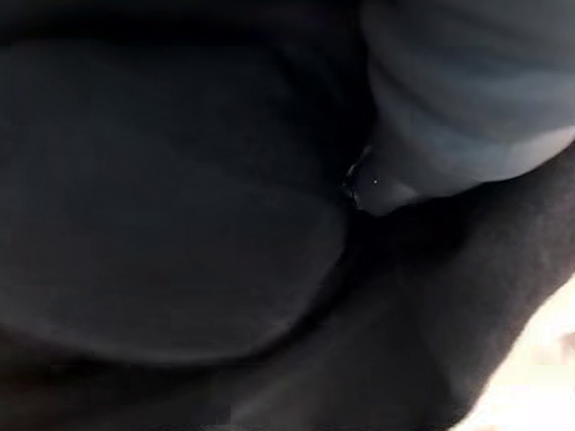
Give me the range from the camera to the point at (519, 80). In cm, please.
About 6.6 cm.
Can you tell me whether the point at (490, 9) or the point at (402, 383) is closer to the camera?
The nearer one is the point at (490, 9).
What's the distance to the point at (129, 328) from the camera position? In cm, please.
Around 10.7 cm.
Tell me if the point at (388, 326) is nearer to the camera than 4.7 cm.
no
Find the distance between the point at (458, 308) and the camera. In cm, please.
Roughly 10.6 cm from the viewpoint.
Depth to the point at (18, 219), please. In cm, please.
The depth is 9.8 cm.
